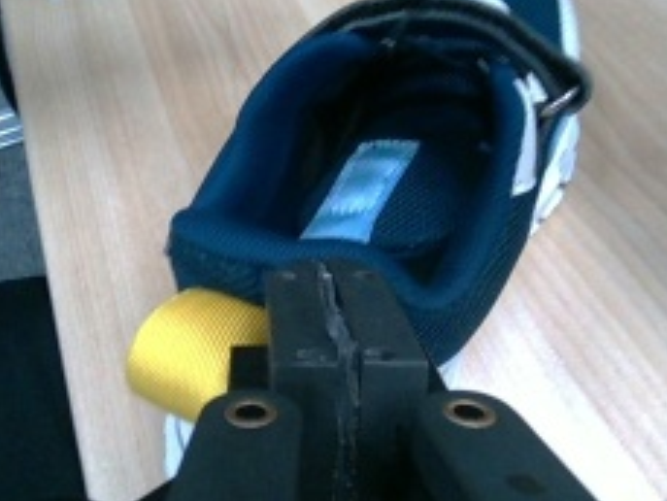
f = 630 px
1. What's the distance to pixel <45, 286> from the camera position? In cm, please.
31.9 centimetres
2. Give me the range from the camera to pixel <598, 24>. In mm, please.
289 millimetres
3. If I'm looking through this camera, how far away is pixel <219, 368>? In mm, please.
122 millimetres
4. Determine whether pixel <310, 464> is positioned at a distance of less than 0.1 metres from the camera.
yep
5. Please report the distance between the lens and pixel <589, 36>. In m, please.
0.285 metres
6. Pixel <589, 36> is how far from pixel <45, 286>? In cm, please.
28.5 centimetres
